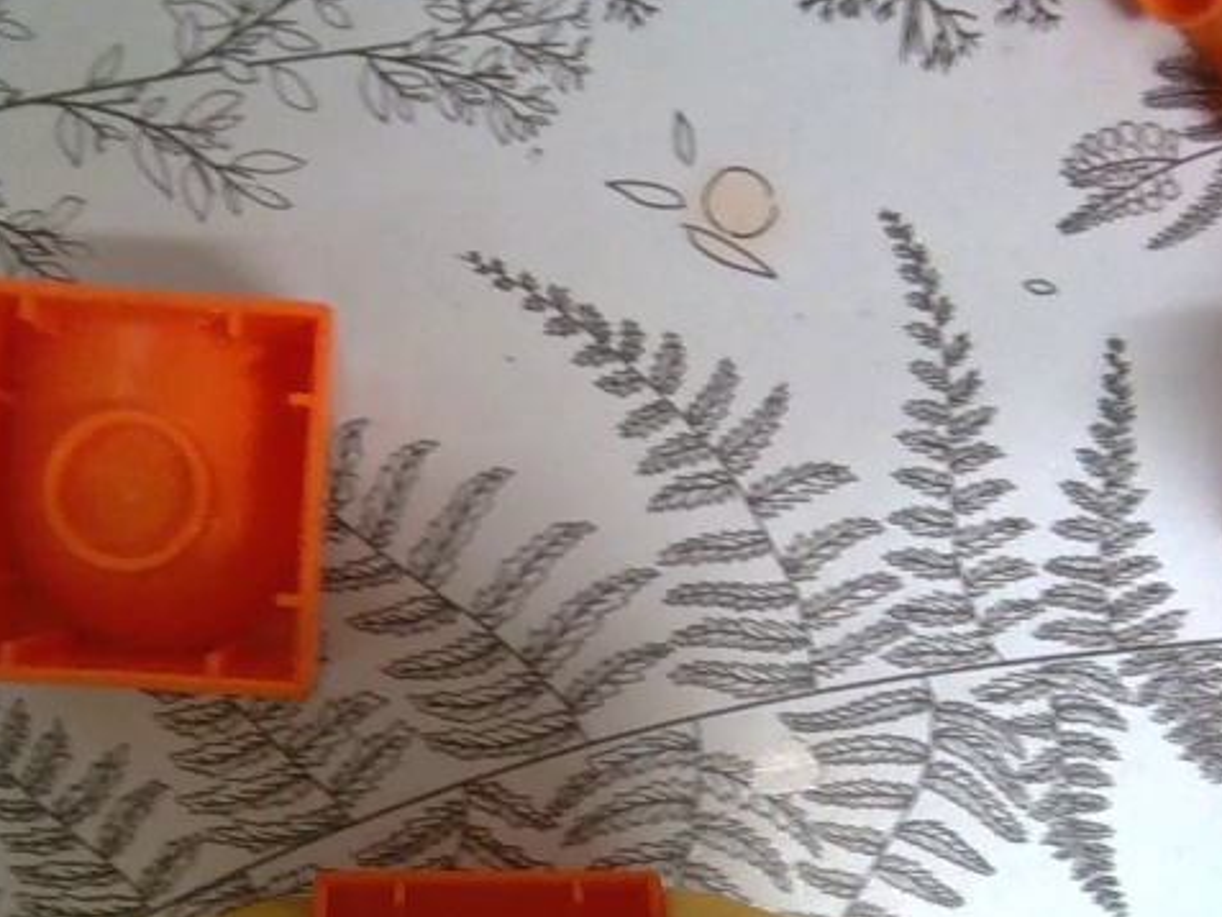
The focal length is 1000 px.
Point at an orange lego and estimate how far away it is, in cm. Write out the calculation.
Location: (121, 457)
Edges: (109, 683), (132, 290)
Size in pixels = √((132 − 109)² + (683 − 290)²) = 394 px
Actual size ≈ 3.1 cm
Distance from the camera = focal length × actual size ÷ size in pixels = 1000 × 3.1 ÷ 394 = 7.9 cm
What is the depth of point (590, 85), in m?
0.099
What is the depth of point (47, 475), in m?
0.080
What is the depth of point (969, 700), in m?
0.105
